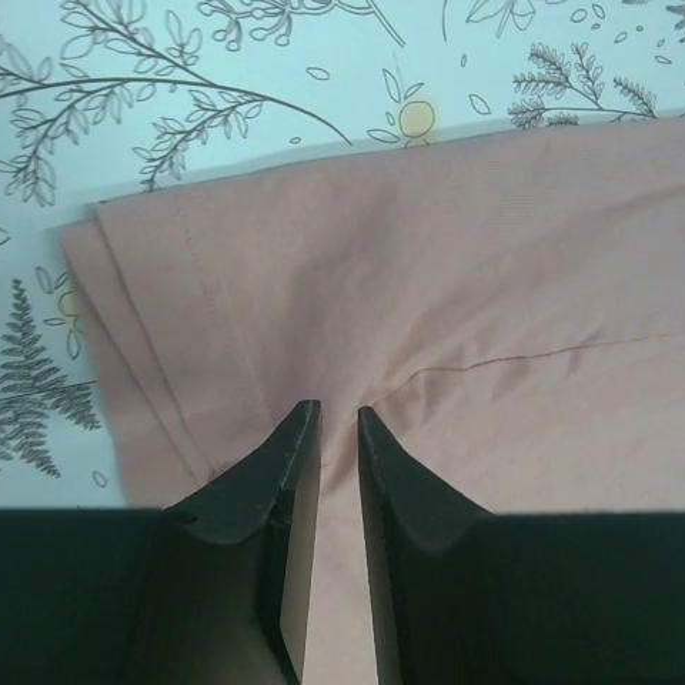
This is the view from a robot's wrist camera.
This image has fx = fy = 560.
Q1. Can you confirm the pink cloth at (568, 310) lies to the right of the end effector? Write 1 for yes and 0 for no.
A1. 1

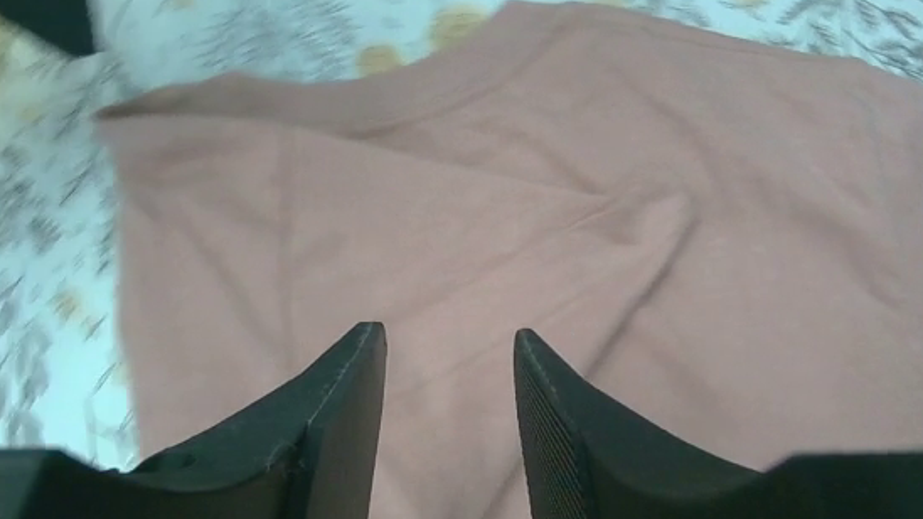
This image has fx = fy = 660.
Q2. Can you confirm the pink cloth at (745, 230) lies to the right of the end effector? Write 1 for yes and 0 for no.
A2. 1

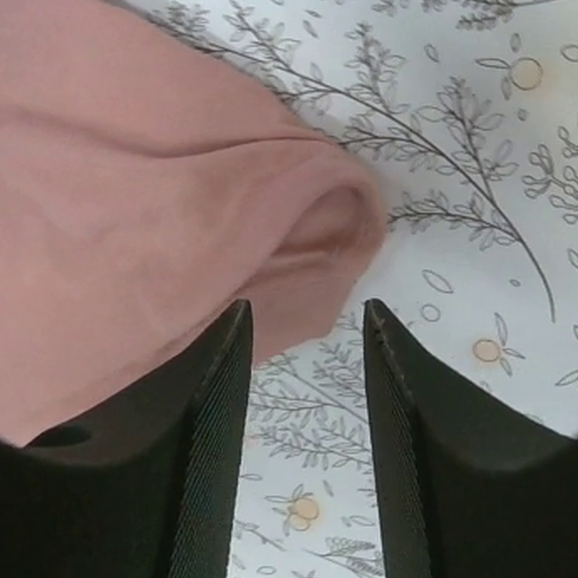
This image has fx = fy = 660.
Q3. Can you confirm the pink cloth at (30, 188) lies to the right of the end effector? Write 1 for yes and 0 for no.
A3. 0

